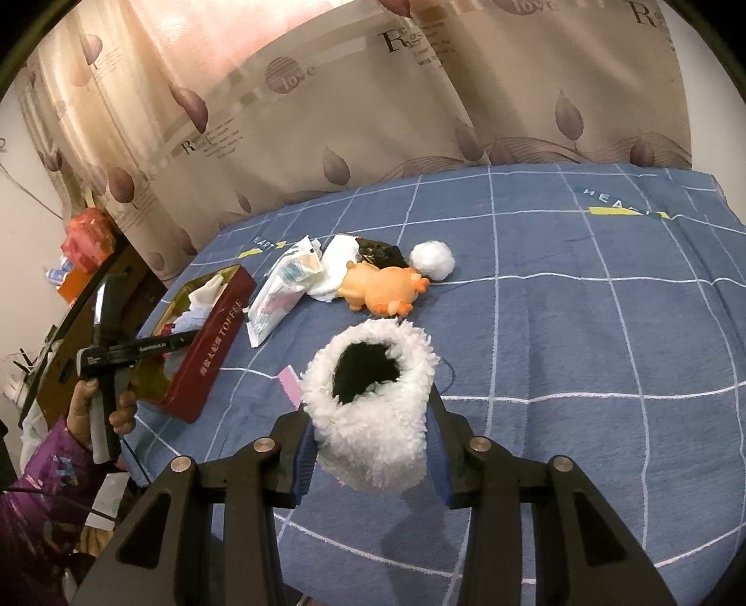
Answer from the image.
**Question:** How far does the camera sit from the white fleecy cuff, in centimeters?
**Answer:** Around 10 cm.

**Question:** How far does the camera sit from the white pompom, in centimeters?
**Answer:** Around 27 cm.

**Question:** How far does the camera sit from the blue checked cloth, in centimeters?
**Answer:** Around 18 cm.

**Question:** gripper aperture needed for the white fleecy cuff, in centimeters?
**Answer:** I'd estimate 5 cm.

